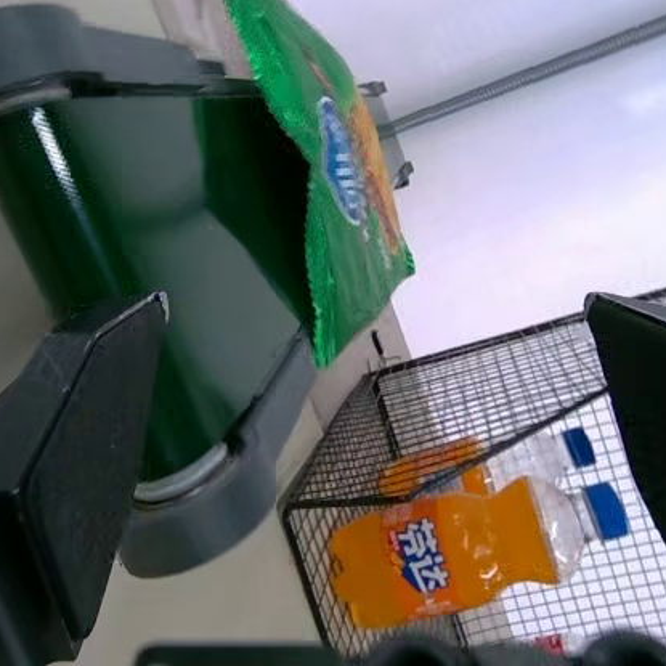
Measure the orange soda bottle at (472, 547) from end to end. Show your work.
Actual size: about 16.4 cm
Edge pixels: (333, 577), (625, 515)
Size in pixels = sqrt((625 - 333)^2 + (577 - 515)^2) = 299 px
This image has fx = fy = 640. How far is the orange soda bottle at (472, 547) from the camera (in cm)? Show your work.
Distance from the camera = focal length * actual size / size in pixels = 640 * 16.4 / 299 = 35.1 cm
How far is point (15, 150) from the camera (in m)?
0.114
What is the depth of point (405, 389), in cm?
52.8
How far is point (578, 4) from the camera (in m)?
0.815
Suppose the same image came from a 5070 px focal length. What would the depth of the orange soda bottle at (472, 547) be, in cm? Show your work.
Distance from the camera = focal length * actual size / size in pixels = 5070 * 16.4 / 299 = 278.1 cm
